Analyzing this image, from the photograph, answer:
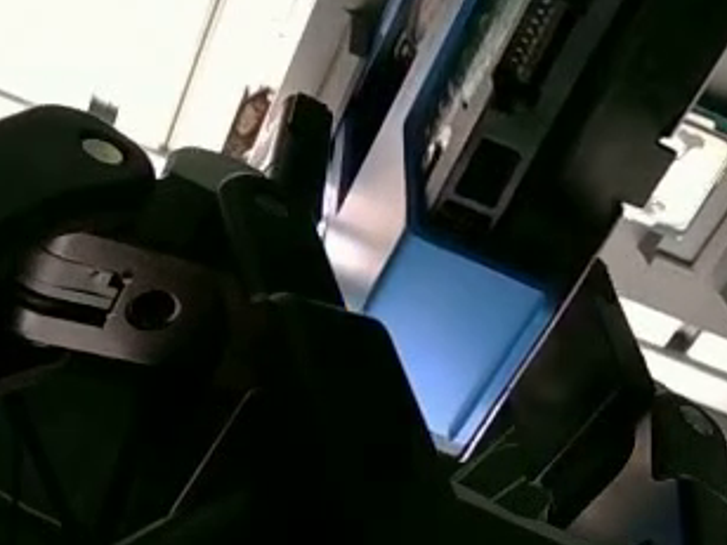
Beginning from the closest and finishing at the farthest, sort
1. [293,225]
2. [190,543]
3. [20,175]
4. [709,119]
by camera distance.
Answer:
[190,543], [20,175], [293,225], [709,119]

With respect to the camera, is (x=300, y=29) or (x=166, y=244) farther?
(x=300, y=29)

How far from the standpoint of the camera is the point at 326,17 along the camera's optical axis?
0.839ft

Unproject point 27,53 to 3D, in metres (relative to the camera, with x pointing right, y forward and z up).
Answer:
(-0.095, 0.265, 0.062)

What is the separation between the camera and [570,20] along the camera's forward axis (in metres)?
0.106

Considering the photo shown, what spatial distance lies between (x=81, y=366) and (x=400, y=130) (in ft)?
0.204

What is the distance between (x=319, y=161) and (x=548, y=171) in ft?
0.125

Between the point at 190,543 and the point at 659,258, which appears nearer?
the point at 190,543

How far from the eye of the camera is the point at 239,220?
11.1cm

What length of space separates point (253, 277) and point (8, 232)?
0.026m

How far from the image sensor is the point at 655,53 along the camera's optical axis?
106mm

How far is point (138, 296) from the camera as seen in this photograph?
0.103 meters

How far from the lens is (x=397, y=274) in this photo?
117 mm

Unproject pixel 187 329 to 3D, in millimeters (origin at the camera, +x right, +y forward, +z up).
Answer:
(-20, 105, -6)

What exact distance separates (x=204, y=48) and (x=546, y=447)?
177 mm

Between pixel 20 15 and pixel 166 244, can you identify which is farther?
pixel 20 15

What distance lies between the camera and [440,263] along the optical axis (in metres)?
0.116

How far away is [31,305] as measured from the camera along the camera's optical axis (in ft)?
0.322

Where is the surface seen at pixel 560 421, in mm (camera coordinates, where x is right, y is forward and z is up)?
(27, 129, -21)

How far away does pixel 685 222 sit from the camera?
0.880 ft

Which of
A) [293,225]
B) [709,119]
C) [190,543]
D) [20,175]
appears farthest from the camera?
[709,119]

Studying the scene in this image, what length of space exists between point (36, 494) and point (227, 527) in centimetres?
141.5
